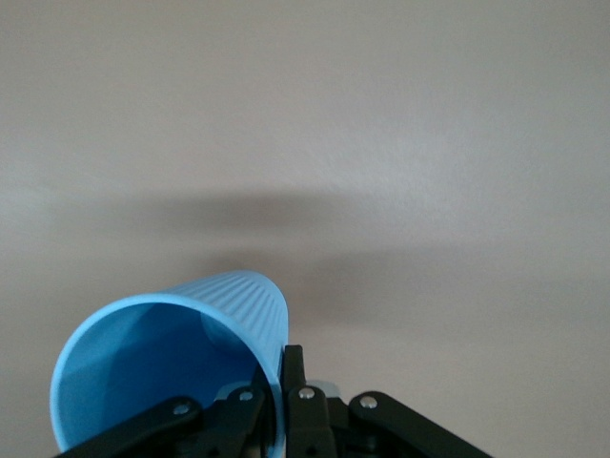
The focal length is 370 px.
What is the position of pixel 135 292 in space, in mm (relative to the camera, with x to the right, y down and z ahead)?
(-148, 53, 316)

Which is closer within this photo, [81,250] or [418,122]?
[418,122]

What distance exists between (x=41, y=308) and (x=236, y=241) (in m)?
0.19

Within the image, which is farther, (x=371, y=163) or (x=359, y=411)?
(x=371, y=163)

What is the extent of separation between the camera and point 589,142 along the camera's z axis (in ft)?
0.94

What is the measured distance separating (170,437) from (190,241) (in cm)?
22.2

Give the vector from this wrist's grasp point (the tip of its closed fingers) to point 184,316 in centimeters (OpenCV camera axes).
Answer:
(-6.2, -0.9, 5.3)

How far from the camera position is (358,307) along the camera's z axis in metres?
0.31

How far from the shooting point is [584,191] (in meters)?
0.29

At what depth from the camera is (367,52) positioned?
287mm

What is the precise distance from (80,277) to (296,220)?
0.638 feet

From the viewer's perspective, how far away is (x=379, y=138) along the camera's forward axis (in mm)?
294

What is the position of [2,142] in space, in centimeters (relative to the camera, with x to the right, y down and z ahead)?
(-25.6, -7.4, 30.7)

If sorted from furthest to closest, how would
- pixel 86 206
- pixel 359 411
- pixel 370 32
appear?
1. pixel 86 206
2. pixel 370 32
3. pixel 359 411

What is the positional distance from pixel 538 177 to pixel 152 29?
33.0cm

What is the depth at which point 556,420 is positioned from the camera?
31.1 centimetres

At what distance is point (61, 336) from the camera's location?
0.32m

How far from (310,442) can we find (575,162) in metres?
0.31

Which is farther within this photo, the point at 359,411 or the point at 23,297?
the point at 23,297

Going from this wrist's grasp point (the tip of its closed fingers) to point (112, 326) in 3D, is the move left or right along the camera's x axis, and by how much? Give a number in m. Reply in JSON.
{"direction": "left", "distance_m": 0.071}

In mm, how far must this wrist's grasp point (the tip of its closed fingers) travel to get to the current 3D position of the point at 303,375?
33

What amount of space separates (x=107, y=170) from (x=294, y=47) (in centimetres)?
18.4

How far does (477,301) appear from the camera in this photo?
304 millimetres

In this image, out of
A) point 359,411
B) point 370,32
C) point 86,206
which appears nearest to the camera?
point 359,411

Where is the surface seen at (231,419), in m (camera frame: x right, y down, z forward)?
(-0.021, 0.053, 0.103)

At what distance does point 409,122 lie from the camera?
29.1cm

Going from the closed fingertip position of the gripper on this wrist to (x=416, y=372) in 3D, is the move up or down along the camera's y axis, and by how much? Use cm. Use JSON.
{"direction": "down", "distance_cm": 6.1}
